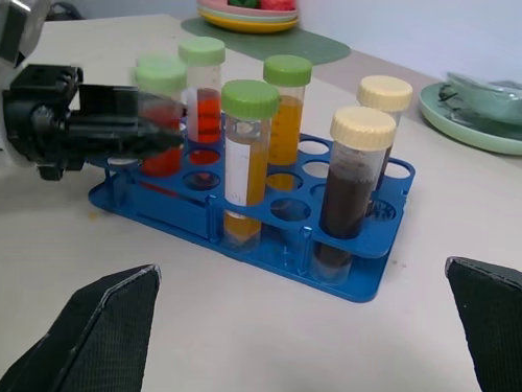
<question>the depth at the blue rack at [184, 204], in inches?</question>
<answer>about 12.1 inches</answer>
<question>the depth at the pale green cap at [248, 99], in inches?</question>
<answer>about 9.2 inches</answer>
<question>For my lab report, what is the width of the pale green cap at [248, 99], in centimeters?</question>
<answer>about 3.3 centimeters</answer>
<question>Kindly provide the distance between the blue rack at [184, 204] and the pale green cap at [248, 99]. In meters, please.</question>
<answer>about 0.104 meters</answer>
